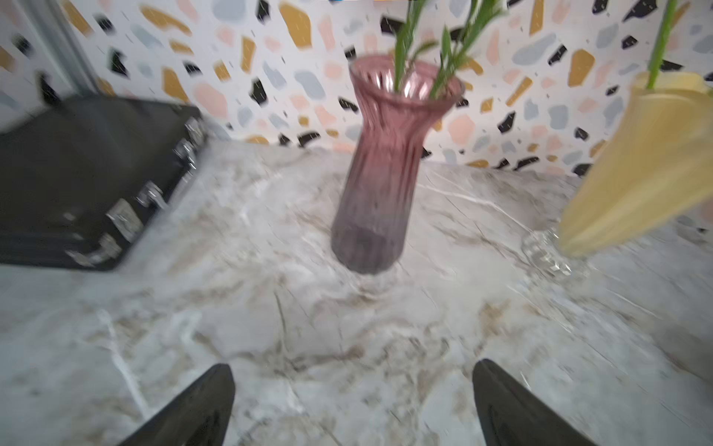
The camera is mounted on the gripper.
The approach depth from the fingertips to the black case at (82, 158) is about 260 millimetres.
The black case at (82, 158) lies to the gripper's left.
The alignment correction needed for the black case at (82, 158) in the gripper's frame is 341 millimetres left and 23 millimetres up.
